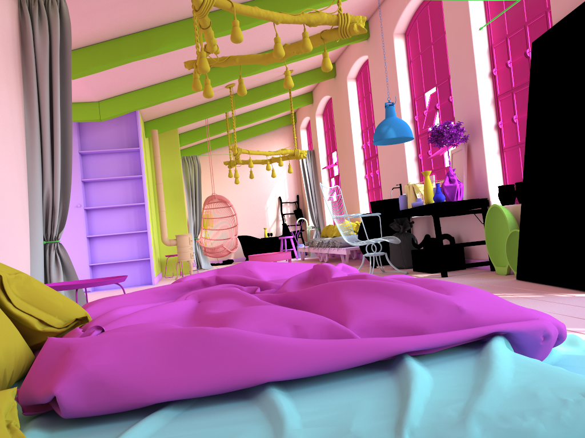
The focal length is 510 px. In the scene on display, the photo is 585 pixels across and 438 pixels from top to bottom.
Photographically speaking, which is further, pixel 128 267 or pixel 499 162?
pixel 128 267

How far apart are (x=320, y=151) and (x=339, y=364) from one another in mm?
11444

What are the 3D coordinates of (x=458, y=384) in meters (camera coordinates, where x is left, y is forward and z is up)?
(-0.41, 1.24, -0.39)

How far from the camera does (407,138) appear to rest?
6679mm

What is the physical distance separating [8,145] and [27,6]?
1.37 meters

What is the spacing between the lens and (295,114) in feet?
47.8

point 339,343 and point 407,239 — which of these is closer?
point 339,343

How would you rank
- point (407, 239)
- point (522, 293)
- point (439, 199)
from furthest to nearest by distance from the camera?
1. point (407, 239)
2. point (439, 199)
3. point (522, 293)

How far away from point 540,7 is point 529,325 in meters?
4.44

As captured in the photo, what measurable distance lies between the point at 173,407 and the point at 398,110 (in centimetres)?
717

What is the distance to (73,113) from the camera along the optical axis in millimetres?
7634

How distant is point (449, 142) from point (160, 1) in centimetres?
352

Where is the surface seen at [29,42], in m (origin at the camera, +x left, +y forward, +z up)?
(2.09, 4.03, 1.45)

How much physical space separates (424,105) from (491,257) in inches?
115

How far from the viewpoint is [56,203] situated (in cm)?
398

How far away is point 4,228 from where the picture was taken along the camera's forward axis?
3320mm

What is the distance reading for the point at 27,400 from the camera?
1.22 meters

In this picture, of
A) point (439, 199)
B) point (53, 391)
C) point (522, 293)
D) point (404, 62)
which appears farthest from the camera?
point (404, 62)

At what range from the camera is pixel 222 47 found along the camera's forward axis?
24.2 feet

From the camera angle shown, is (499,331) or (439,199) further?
(439,199)

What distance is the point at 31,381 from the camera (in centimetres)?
120

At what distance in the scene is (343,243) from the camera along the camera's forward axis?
875cm

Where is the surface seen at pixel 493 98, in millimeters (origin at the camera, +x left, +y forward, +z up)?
(-2274, 5722, 1424)
